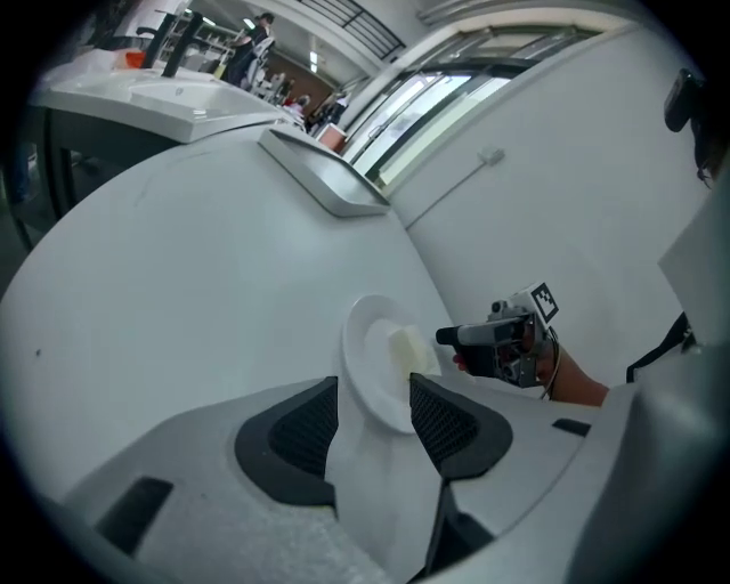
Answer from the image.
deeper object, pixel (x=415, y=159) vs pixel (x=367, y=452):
Pixel (x=415, y=159)
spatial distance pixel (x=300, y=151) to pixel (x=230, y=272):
0.38 m
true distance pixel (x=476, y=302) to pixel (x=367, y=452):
0.56 m
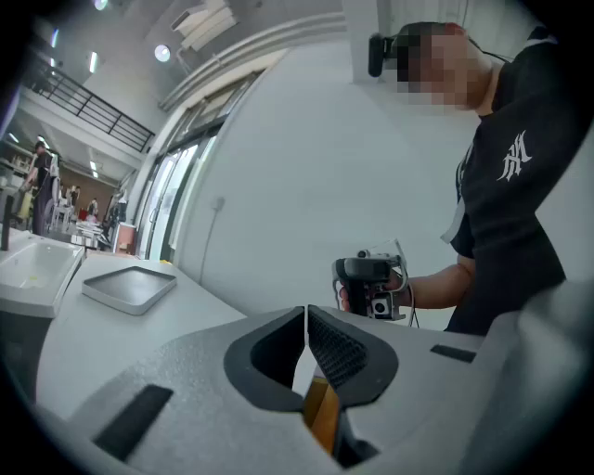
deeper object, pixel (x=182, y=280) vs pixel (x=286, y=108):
Pixel (x=286, y=108)
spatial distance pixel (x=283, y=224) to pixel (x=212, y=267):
0.54 m
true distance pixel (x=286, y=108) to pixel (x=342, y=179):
0.83 m
